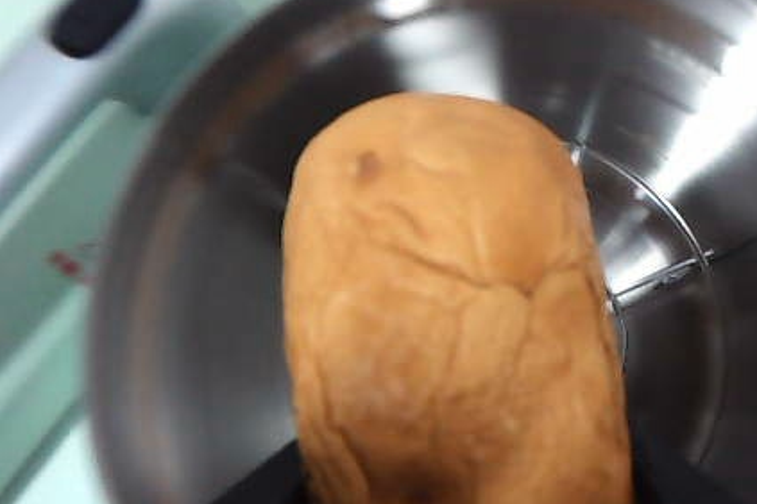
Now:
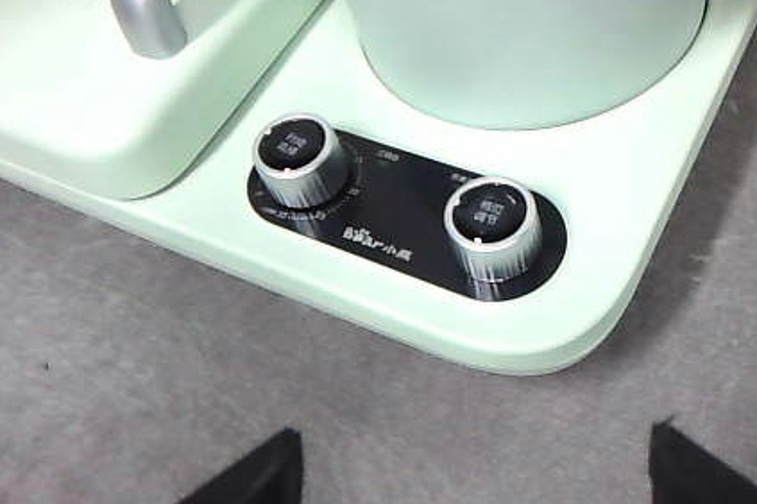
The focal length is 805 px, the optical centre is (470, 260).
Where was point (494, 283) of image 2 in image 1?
out of view
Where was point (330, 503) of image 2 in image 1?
out of view
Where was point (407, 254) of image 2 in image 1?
out of view
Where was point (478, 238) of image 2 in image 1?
out of view
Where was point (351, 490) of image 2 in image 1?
out of view
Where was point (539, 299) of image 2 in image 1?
out of view
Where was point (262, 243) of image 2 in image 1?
out of view
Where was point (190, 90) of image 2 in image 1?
out of view
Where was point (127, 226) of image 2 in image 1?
out of view
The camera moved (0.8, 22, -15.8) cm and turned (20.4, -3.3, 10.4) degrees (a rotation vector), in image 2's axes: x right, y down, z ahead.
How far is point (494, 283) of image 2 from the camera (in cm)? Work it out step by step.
Match in image 1: out of view, so can't triangulate
Estimated depth ~ 28.8 cm
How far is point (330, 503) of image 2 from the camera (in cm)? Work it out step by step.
Match in image 1: out of view, so can't triangulate
Estimated depth ~ 31.3 cm
